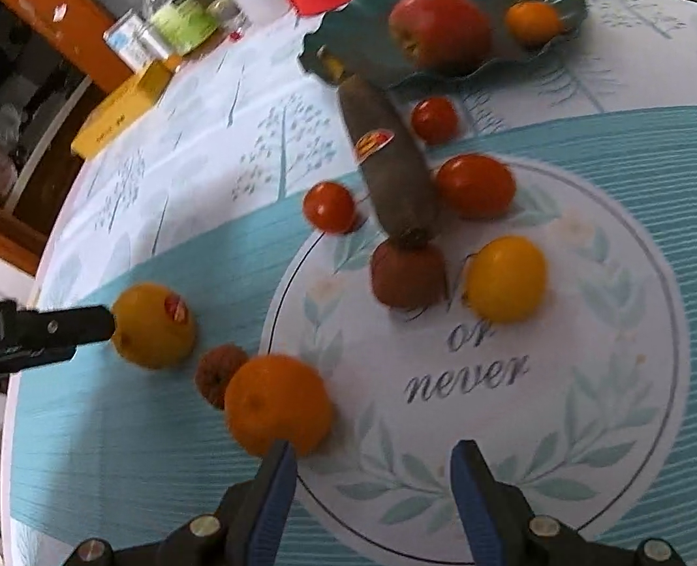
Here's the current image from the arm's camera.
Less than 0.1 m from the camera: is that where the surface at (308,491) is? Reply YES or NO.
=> NO
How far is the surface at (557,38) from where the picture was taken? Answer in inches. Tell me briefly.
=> Relative to the camera, the surface at (557,38) sits at a depth of 7.7 in.
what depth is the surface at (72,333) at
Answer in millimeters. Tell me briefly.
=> The surface at (72,333) lies at roughly 154 mm from the camera.
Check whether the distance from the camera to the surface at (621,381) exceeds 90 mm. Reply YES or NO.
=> YES
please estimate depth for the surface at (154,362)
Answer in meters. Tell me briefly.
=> Looking through the camera, the surface at (154,362) is about 0.208 m away.
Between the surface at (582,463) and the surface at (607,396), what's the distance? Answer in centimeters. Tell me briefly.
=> From the surface at (582,463) to the surface at (607,396) it is 2.8 cm.
